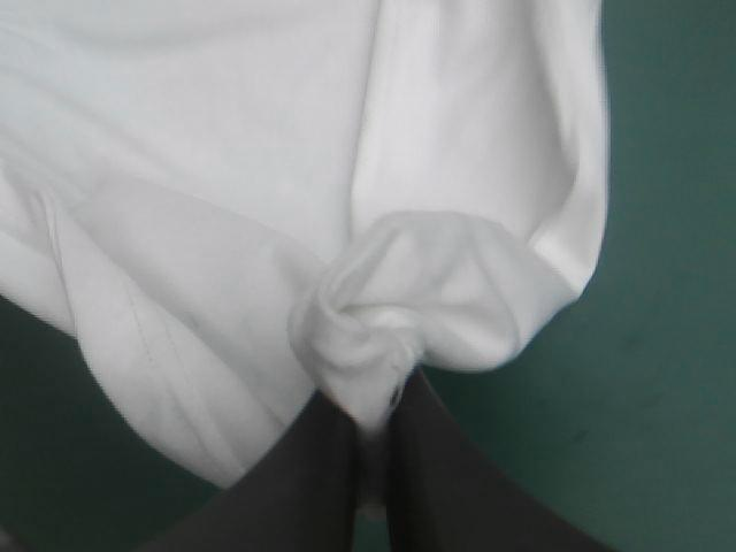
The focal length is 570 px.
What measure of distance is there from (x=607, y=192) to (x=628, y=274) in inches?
1.39

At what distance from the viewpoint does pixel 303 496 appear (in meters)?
0.070

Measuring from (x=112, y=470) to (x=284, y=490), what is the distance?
0.238 m

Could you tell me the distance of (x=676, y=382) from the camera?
233mm

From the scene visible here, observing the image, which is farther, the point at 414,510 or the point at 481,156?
the point at 481,156

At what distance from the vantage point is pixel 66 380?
0.280m

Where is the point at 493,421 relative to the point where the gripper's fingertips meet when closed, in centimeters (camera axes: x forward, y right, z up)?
(12.2, 5.3, -4.2)

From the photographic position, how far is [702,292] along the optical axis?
233 millimetres

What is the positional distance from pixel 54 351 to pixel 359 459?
237 millimetres

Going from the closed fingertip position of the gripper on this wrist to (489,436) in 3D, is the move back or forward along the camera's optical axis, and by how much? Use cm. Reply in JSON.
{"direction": "forward", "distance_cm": 12.2}

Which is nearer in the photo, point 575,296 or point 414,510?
point 414,510

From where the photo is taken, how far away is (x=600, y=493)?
235mm

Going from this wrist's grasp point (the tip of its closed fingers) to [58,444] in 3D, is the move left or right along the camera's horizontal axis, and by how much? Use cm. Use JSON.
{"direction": "left", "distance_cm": 15.1}

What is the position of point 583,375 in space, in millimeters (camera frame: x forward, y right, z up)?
(240, 91, -53)

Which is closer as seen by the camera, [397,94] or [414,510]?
[414,510]

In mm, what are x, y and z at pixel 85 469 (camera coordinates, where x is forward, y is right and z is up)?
(273, -134, -105)

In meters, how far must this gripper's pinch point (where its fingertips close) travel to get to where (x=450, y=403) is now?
0.135

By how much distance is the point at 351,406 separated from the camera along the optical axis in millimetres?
96

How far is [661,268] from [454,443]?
0.613 feet

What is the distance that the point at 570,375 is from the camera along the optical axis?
0.790 ft

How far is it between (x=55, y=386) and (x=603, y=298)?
0.851ft

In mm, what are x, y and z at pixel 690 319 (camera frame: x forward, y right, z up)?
(234, 132, -28)

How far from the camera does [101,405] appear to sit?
0.275m

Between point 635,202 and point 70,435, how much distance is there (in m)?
0.280

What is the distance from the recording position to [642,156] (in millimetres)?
241
